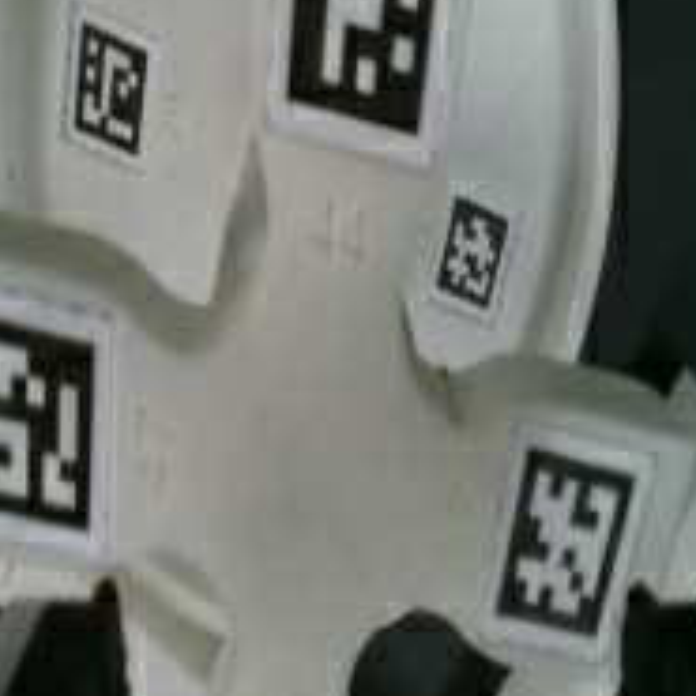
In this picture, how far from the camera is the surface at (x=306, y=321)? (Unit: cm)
That's 9.2 centimetres.
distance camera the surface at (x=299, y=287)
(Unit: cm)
About 9.0 centimetres from the camera.
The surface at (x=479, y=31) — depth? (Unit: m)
I'd estimate 0.187 metres.
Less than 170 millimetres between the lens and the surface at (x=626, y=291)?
Nope
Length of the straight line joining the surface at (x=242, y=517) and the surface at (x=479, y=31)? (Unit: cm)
About 12.8 centimetres, straight-line.
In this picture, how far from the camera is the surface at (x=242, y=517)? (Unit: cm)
Roughly 9.9 centimetres.
